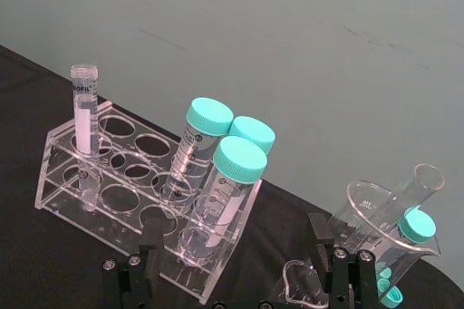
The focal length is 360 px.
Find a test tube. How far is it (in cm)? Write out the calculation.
Pixel: (84, 74)
Edge pixels: (75, 137), (98, 137)
Size in the image = 98 − 75 = 23 px
Actual size ≈ 1.6 cm
Depth = focal length × actual size ÷ size in the image = 360 × 1.6 ÷ 23 = 25.0 cm
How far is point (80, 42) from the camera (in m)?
0.850
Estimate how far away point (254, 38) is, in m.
0.728
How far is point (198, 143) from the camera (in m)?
0.266
